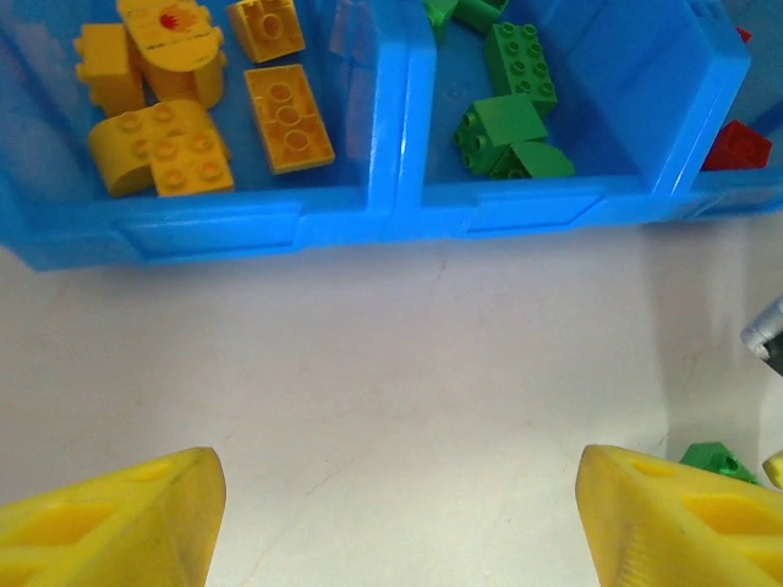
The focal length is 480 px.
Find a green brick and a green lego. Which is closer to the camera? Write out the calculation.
Green brick: at (711, 457), depth ~ 24.4 cm
Green lego: at (518, 66), depth ~ 30.8 cm
Depths: 24.4 < 30.8
Answer: green brick
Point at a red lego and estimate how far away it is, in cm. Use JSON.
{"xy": [740, 147], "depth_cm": 32.5}
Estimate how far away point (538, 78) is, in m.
0.31
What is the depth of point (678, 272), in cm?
30.7
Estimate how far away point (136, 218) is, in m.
0.19
